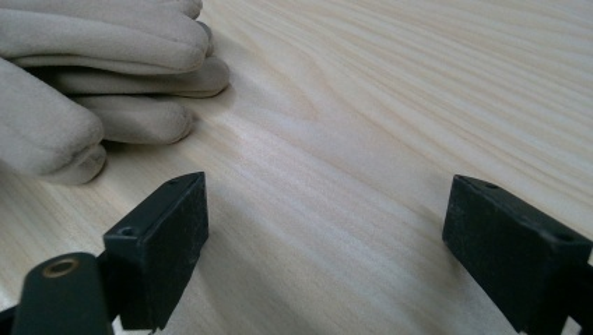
**In this picture, how far from the camera is the surface at (270, 103)?
1: 3.6 centimeters 2: 25.0 centimeters 3: 13.1 centimeters 4: 6.9 centimeters**
3

**is the surface at (487, 23) further away than 8.2 centimeters from cam
1: No 2: Yes**
2

**I'd like the distance from the camera to the surface at (262, 170).
1: 23.7 centimeters 2: 11.6 centimeters**
2

**How much is the distance from the surface at (108, 186) to the surface at (486, 208)?
1: 21.5 centimeters 2: 4.1 centimeters 3: 7.1 centimeters 4: 12.4 centimeters**
4

**Say which is nearer to the lens: the surface at (486, 208) or the surface at (134, 154).
1: the surface at (486, 208) 2: the surface at (134, 154)**
1

**the depth at the surface at (519, 310)?
1: 3.4 centimeters 2: 1.8 centimeters 3: 6.3 centimeters 4: 11.7 centimeters**
3

**What's the camera depth reading for the surface at (108, 186)?
1: 5.7 centimeters 2: 11.4 centimeters 3: 4.1 centimeters 4: 8.1 centimeters**
2

